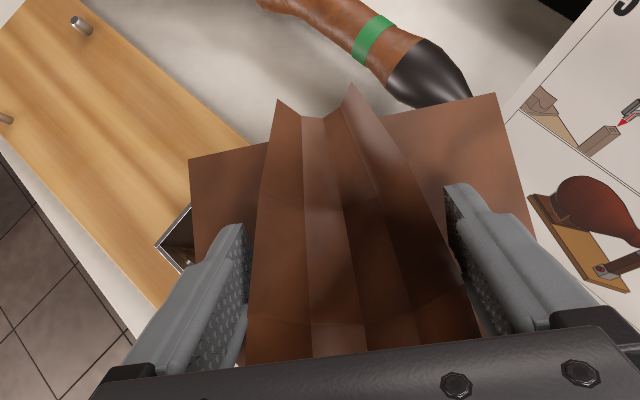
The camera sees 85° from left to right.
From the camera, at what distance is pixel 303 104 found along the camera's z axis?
37.3 centimetres

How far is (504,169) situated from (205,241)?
0.500 ft

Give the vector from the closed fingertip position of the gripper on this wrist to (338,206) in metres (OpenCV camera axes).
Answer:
(-0.003, -0.011, 0.008)

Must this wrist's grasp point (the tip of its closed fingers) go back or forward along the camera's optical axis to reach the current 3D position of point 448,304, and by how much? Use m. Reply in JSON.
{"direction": "back", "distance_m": 0.025}

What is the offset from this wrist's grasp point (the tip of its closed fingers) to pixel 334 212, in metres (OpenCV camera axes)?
(-0.004, -0.009, 0.008)

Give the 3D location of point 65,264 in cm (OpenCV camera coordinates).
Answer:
(-96.0, 24.3, 131.9)

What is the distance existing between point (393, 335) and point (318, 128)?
0.09 metres

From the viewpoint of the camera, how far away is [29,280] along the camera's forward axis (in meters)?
1.33

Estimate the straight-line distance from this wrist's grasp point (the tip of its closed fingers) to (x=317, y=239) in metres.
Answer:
0.01

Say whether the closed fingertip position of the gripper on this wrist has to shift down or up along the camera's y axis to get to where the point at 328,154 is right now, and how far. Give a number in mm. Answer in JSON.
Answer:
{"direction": "up", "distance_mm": 34}

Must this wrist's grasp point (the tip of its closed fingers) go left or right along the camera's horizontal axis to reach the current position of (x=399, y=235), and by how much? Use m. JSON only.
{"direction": "right", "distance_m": 0.022}

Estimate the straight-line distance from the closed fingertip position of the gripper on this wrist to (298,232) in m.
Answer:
0.02

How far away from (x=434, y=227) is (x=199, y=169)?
0.13 meters

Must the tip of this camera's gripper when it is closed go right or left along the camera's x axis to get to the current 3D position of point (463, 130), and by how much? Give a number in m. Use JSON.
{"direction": "right", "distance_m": 0.059}

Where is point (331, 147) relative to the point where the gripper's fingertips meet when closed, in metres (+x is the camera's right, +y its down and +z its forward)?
(-0.006, -0.037, -0.001)

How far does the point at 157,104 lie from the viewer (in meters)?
0.37

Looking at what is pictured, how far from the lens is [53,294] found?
51.34 inches

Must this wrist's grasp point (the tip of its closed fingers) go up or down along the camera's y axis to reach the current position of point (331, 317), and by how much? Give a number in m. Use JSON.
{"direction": "down", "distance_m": 0.038}

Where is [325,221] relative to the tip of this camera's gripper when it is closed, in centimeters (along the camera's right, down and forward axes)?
(-0.9, -0.4, 0.7)

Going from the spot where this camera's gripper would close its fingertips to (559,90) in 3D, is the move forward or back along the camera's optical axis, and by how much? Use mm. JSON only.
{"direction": "forward", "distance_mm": 69}
